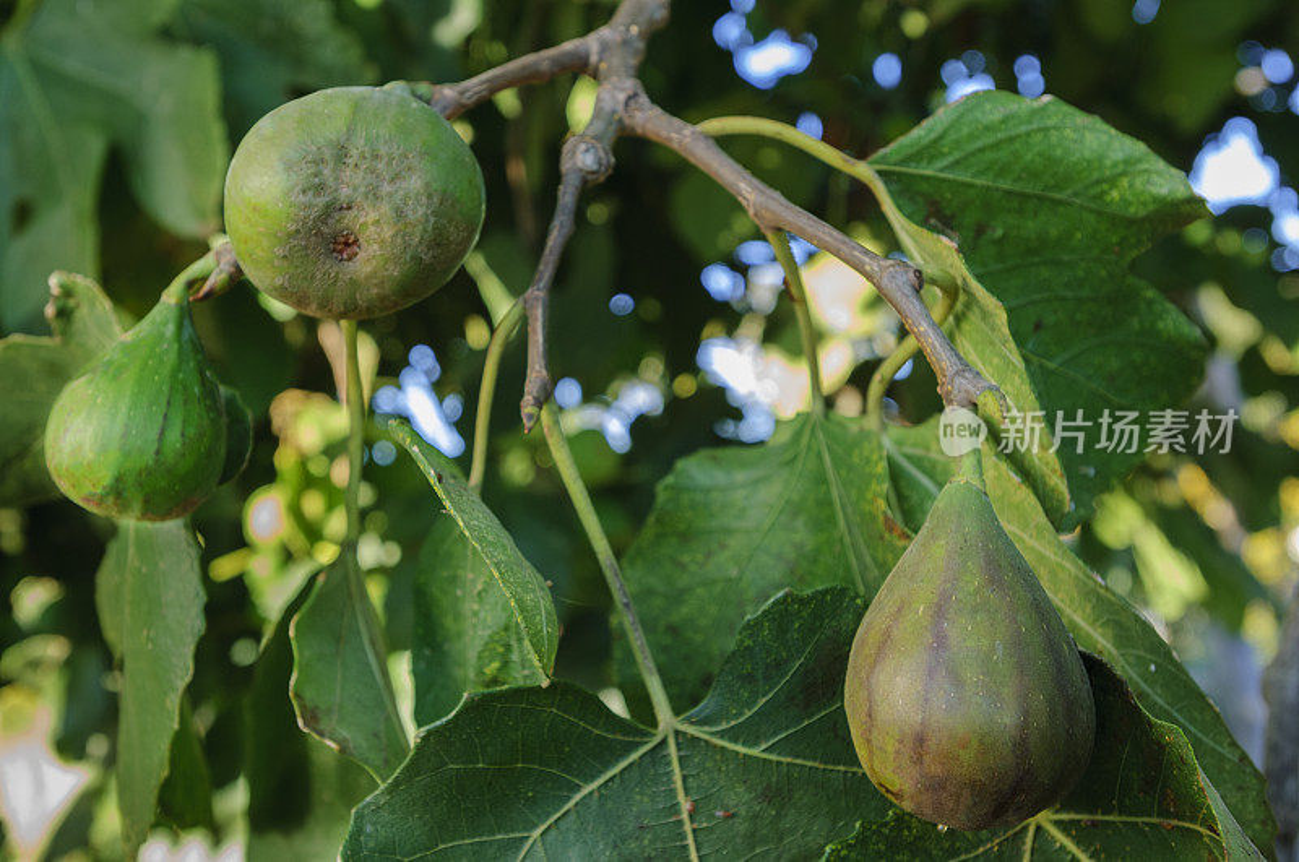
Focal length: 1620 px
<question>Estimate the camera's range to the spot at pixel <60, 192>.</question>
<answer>41.5 centimetres</answer>
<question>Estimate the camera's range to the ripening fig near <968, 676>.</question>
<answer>24.4 centimetres</answer>
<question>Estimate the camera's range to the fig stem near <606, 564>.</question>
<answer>30.7 centimetres</answer>
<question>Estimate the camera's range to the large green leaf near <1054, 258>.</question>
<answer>36.0 centimetres</answer>
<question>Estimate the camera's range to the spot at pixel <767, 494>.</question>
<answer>36.7 centimetres</answer>
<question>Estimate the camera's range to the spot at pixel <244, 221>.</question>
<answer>28.2 centimetres</answer>
